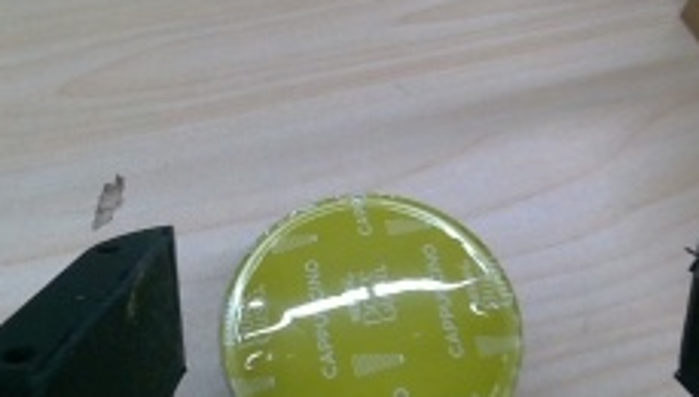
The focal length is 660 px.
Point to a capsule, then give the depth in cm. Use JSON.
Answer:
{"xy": [373, 334], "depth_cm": 11.3}

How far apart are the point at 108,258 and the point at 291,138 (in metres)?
0.097

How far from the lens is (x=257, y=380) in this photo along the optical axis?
109mm

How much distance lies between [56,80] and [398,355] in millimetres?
134

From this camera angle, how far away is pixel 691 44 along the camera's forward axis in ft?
0.668

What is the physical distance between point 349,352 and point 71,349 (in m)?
0.052

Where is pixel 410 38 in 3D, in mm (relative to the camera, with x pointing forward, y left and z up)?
(202, -19, 48)

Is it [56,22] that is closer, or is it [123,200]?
[123,200]

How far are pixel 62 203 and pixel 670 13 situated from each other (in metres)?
0.189

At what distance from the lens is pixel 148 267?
0.285 feet

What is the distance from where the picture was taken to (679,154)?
0.594ft

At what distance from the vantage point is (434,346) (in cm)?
11.2

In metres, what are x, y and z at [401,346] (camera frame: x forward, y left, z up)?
(0.111, -0.009, -0.025)

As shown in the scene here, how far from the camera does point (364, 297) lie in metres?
0.116

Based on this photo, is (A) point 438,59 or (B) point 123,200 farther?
(A) point 438,59

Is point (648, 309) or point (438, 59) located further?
point (438, 59)

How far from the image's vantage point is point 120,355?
7.9 cm

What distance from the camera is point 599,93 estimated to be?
0.192m
